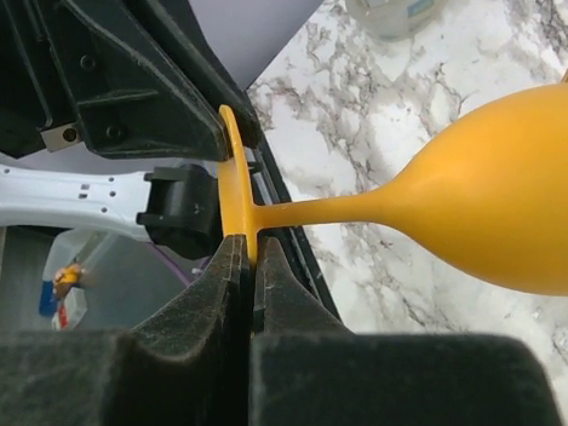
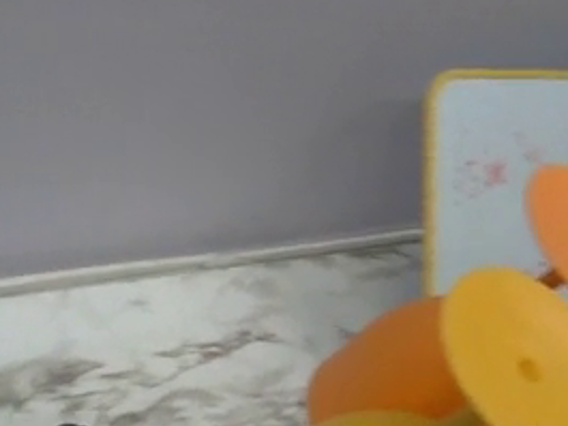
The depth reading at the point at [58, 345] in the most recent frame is 62.1 centimetres.
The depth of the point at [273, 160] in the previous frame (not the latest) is 61.4 centimetres.
